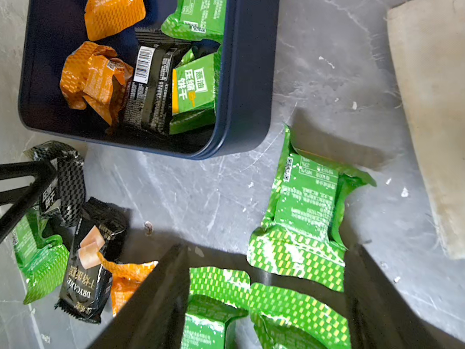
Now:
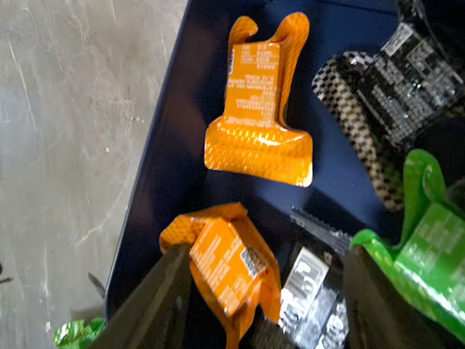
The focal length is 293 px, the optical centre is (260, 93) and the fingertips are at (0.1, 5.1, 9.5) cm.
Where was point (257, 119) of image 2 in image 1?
out of view
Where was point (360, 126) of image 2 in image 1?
out of view
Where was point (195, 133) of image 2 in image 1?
[75, 18]
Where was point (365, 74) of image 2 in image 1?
out of view
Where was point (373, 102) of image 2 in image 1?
out of view
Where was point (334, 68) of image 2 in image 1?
out of view
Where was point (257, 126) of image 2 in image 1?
out of view
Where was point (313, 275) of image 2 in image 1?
[148, 56]
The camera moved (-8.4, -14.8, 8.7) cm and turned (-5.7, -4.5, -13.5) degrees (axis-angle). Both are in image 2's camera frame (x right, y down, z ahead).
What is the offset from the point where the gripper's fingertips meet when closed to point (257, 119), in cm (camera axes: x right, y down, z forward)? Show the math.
Same point in image 1: out of view, so can't triangulate
Estimated depth ≈ 16.2 cm
Right of the camera ≈ -0.1 cm
Down from the camera ≈ 1.3 cm
From the fingertips = (right, down, depth) − fingertips = (-0.1, 1.3, 16.2) − (0.1, 5.1, 9.5) = (-0.2, -3.8, 6.7) cm
Is that point where the fingertips would close? no
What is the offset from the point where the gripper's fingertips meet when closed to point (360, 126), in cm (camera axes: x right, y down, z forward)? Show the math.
Same point in image 1: out of view, so can't triangulate
Estimated depth ≈ 13.7 cm
Right of the camera = (x − centre x) × depth ÷ focal length = (360 − 260) × 13.7 ÷ 293 = 4.7 cm
Down from the camera = (y − centre y) × depth ÷ focal length = (126 − 93) × 13.7 ÷ 293 = 1.5 cm
From the fingertips = (right, down, depth) − fingertips = (4.7, 1.5, 13.7) − (0.1, 5.1, 9.5) = (4.6, -3.6, 4.2) cm
Is that point where the fingertips would close? no
